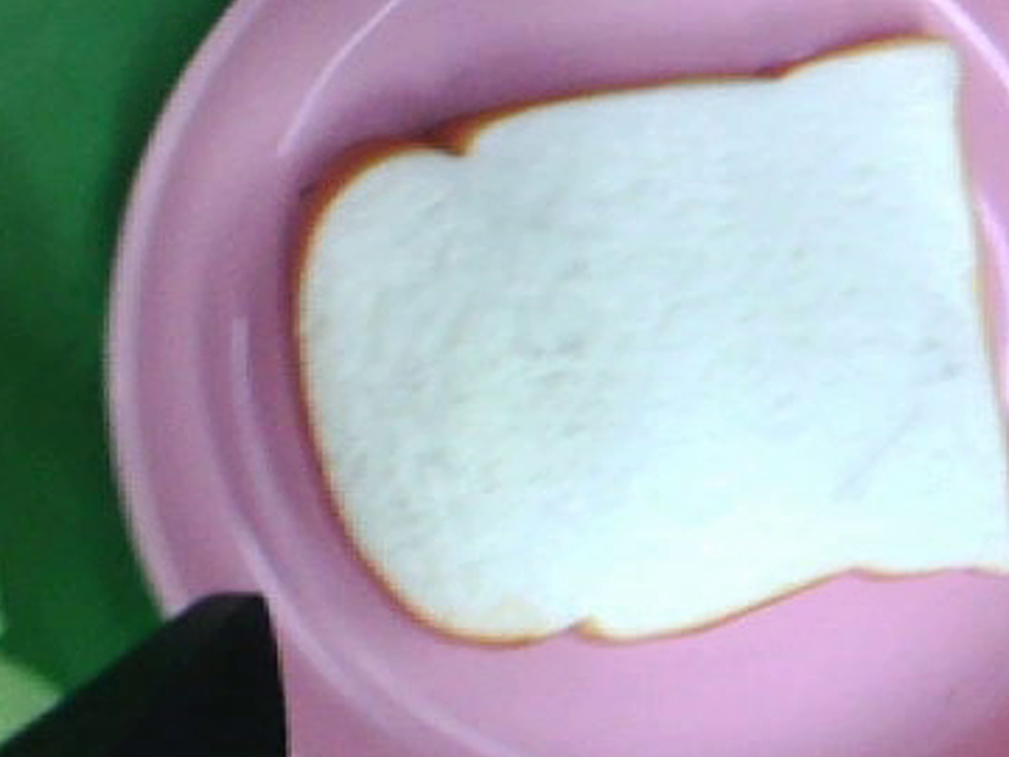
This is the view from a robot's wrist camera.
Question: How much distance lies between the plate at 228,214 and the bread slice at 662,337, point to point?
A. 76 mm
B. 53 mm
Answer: A. 76 mm

